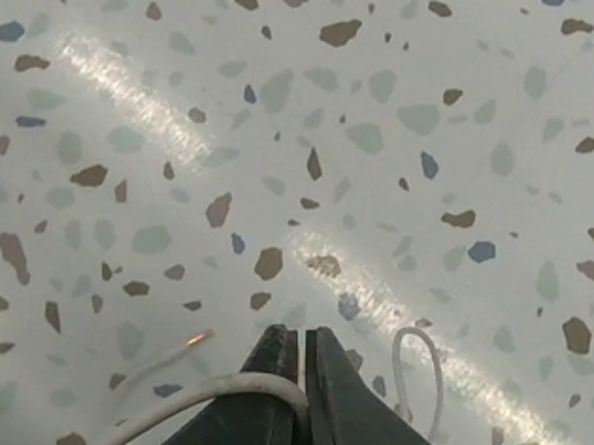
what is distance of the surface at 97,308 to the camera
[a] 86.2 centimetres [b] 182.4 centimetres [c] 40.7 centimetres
[c] 40.7 centimetres

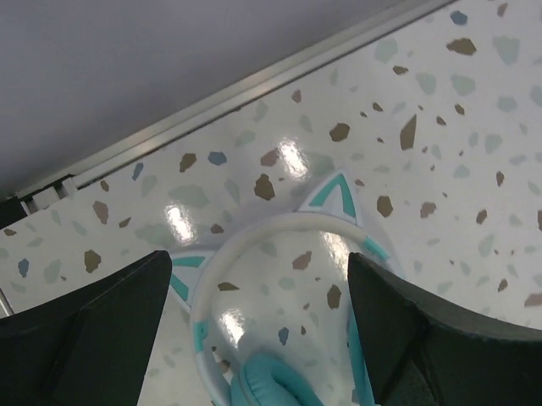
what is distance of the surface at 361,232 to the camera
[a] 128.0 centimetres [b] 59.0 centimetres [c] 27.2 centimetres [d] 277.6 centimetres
[c] 27.2 centimetres

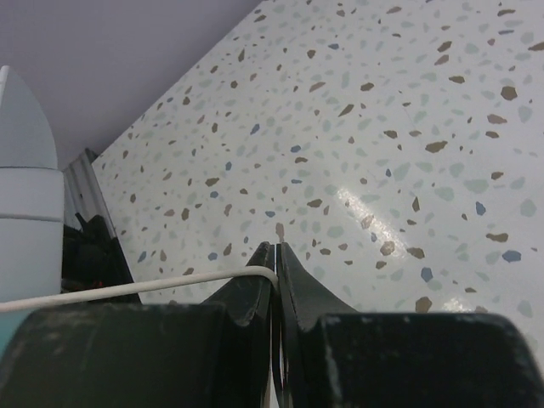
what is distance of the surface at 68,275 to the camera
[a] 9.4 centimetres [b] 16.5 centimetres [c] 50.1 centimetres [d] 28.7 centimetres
[c] 50.1 centimetres

